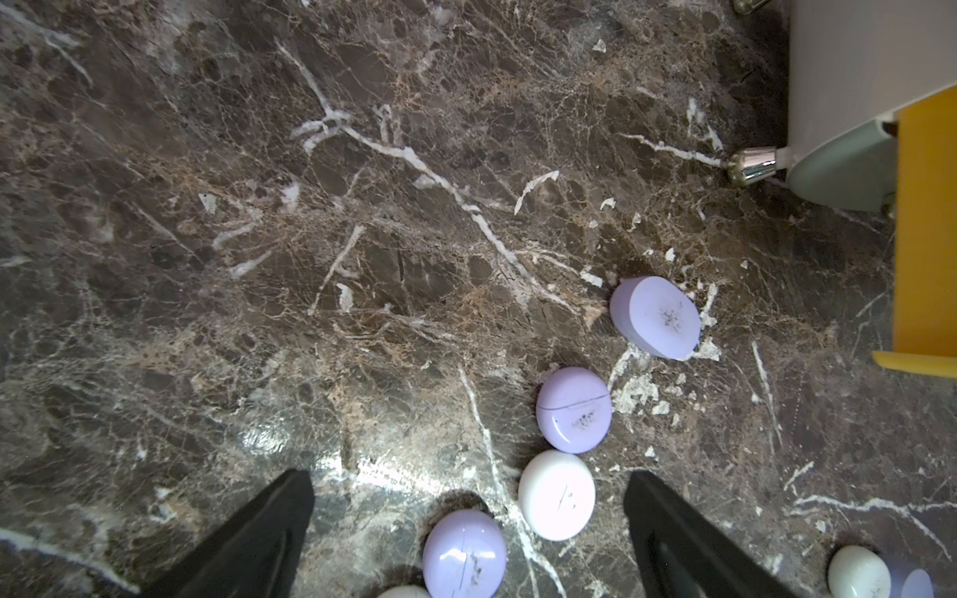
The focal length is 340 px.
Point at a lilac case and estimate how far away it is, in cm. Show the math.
Pixel: (573, 409)
Endpoints: (537, 405), (611, 414)
Size in pixels = sqrt((611 - 537)^2 + (414 - 405)^2) = 75 px
Physical size: about 4.8 cm
Depth = focal length * physical size / size in pixels = 340 * 4.8 / 75 = 21.8 cm
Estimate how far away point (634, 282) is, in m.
0.216
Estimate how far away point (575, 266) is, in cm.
22.7
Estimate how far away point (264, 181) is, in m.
0.182
